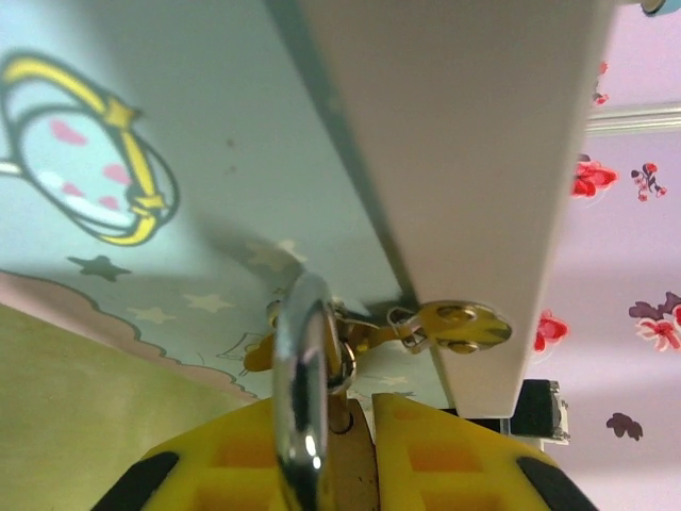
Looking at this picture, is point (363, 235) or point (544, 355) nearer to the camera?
point (363, 235)

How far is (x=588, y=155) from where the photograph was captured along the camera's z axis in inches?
28.44

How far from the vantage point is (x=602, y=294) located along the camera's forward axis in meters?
0.64

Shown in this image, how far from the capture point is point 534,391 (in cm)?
17.4

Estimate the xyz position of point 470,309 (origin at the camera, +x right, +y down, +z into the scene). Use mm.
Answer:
(22, 9, 70)

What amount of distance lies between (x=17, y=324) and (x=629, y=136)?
869 millimetres

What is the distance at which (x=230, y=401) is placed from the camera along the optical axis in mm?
150

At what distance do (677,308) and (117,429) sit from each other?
0.74 meters

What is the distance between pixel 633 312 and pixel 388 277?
707 mm

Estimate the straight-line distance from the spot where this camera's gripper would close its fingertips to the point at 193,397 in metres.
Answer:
0.06

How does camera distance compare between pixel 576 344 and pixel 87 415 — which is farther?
pixel 576 344

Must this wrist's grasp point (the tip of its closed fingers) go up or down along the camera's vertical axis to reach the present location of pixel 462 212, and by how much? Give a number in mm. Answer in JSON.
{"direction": "up", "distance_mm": 35}

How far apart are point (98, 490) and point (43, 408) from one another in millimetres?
28

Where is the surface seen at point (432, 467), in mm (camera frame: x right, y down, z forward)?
(15, 34, 66)

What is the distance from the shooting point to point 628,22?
0.56m

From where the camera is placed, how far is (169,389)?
0.401 ft

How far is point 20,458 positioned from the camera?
0.275 ft

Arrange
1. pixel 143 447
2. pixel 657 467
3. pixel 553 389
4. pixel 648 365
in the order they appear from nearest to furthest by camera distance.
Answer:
1. pixel 143 447
2. pixel 553 389
3. pixel 657 467
4. pixel 648 365

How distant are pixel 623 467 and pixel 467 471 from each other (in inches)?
26.26

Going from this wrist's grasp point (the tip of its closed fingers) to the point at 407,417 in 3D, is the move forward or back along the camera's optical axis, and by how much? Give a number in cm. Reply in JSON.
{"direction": "back", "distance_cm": 1.9}

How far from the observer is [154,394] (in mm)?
117

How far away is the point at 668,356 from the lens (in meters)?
0.59

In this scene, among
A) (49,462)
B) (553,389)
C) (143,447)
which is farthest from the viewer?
(553,389)

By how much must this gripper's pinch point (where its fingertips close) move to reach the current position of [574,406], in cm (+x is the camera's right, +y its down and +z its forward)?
(33.8, 18.9, 50.6)

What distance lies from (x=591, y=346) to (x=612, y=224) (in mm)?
205

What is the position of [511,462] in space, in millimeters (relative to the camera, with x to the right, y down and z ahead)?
(25, 31, 61)

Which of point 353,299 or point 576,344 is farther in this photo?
point 576,344
